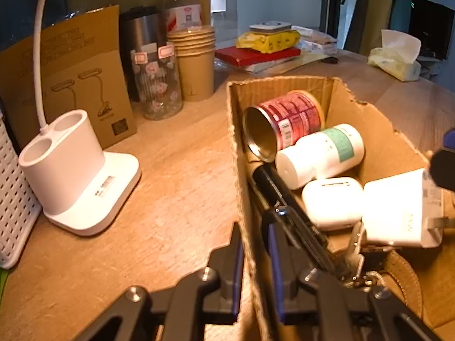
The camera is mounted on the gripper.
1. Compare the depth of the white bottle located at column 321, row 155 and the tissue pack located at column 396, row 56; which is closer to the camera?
The white bottle
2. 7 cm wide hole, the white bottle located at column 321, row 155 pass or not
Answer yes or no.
Yes
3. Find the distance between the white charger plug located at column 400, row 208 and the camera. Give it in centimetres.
About 12.0 cm
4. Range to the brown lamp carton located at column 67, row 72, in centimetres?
About 17.3 cm
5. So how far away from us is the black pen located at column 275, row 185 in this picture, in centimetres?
About 17.8 cm
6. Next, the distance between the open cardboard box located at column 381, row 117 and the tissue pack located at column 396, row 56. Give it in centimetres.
About 44.0 cm
